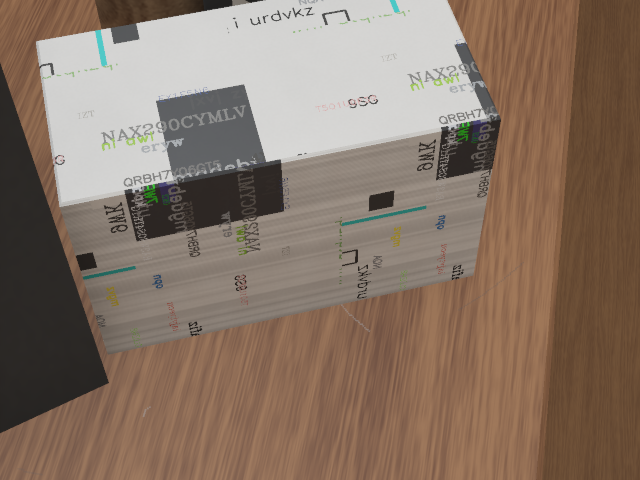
Range to the spot at pixel (257,233)? Use m. No need to be exact.
about 0.34 m

Ranking the spot at pixel (196,7) and the box @ (266,160) by distance from the camera, which comes out farther?
the spot at pixel (196,7)

Give the depth of the spot at pixel (231,135) relative to the camera. Use m. No need to be exact.
about 0.32 m

